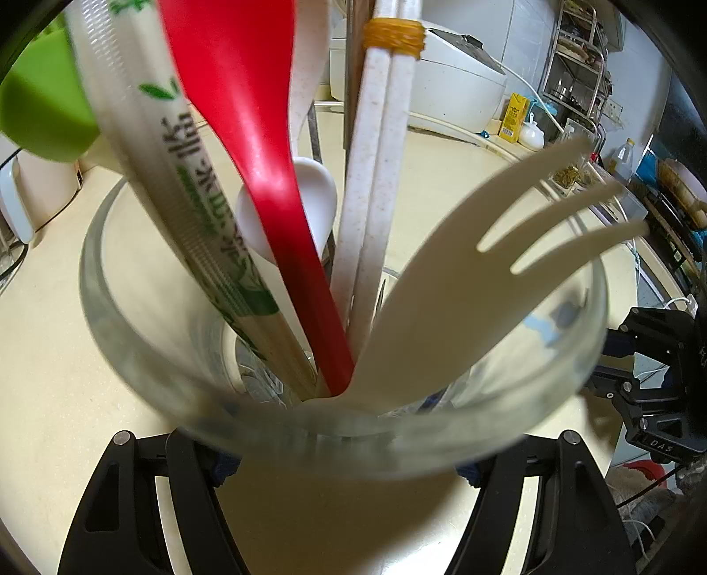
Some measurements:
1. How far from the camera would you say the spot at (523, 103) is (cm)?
41
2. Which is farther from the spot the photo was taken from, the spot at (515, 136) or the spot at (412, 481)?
spot at (515, 136)
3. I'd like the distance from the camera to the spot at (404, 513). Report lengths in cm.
9
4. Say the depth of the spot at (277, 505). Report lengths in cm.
9
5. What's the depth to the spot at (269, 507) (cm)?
9
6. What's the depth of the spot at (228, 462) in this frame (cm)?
7
